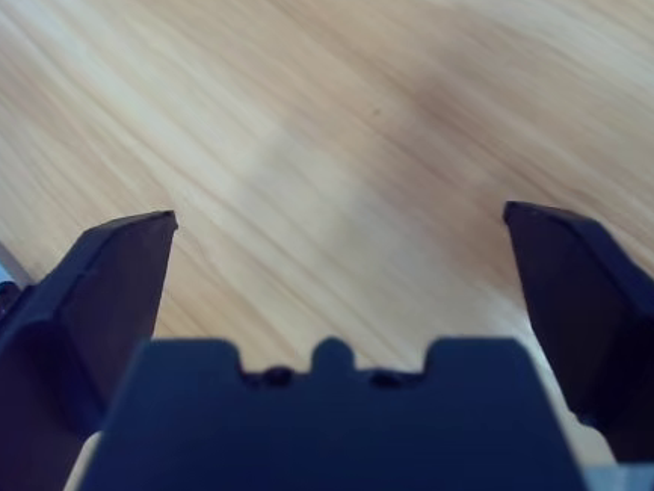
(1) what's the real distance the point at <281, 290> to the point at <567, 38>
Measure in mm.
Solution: Approx. 138 millimeters
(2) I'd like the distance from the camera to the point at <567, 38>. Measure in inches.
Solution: Approx. 5.9 inches
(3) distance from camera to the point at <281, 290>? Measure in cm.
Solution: Approx. 18.4 centimeters
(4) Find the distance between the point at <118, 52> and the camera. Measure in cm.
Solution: Approx. 20.7 centimeters
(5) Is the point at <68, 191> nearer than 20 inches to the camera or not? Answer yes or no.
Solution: Yes
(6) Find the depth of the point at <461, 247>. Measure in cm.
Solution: Approx. 16.2 centimeters
